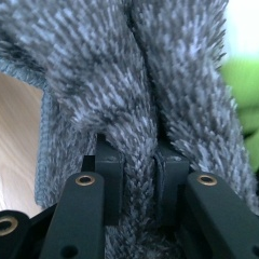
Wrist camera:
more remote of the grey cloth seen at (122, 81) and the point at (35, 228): grey cloth seen at (122, 81)
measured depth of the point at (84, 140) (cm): 9.7
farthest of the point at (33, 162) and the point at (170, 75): point at (33, 162)
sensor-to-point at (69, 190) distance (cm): 6.5
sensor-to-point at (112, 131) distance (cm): 8.4
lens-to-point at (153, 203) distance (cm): 8.5
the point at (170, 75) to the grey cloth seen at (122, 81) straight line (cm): 1.7
